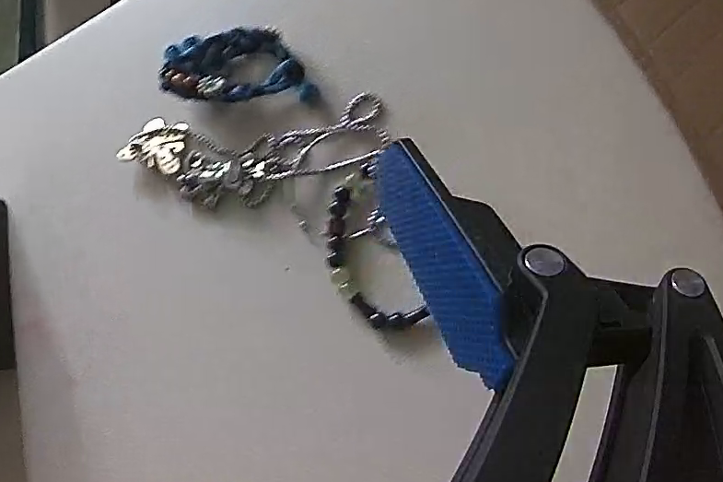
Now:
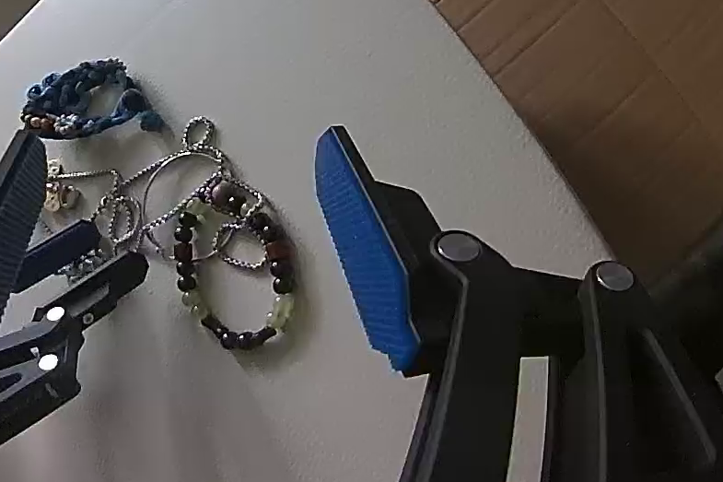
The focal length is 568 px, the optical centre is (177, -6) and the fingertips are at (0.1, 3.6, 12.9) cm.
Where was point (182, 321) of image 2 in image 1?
[330, 298]
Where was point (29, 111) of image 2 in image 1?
[170, 68]
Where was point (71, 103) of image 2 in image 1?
[214, 67]
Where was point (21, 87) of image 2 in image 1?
[158, 44]
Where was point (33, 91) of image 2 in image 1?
[171, 50]
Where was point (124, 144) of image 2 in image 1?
[272, 114]
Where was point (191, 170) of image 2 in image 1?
[348, 147]
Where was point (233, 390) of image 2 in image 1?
[374, 373]
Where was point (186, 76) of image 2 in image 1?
[349, 56]
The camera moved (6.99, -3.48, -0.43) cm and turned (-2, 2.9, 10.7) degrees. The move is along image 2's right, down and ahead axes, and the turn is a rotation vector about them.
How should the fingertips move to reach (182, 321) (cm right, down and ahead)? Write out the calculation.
In image 1: (330, 298)
Lens distortion: too large to triangulate
Depth ≈ 22.0 cm
Right of the camera ≈ 0.2 cm
Down from the camera ≈ 14.3 cm
Offset = (right, down, depth) − fingertips = (0.2, 14.3, 22.0) − (0.1, 3.6, 12.9) = (0.1, 10.7, 9.1) cm
Between the fingers? no
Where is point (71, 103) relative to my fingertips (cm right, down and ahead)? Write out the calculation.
In image 1: (214, 67)
Lens distortion: small
With the camera's turn undone = (214, 67) rotated by (2, -2.9, -10.7) degrees = (196, 41)
Parallax in x = 196 − 71 = 125 px
Pixels from centre = 196 − 177 = 19 px
Depth = (focal length × move right − pixels from centre × move ahead) ÷ parallax = (568 × 6.99 − 19 × (-0.43)) ÷ 125 = (3970.32 − (-8.17)) ÷ 125 = 3978.49 ÷ 125 = 31.8 cm
Right of the camera ≈ -6.1 cm
Down from the camera ≈ 6.2 cm
Offset = (right, down, depth) − fingertips = (-6.1, 6.2, 31.8) − (0.1, 3.6, 12.9) = (-6.2, 2.6, 18.9) cm
Between the fingers? no
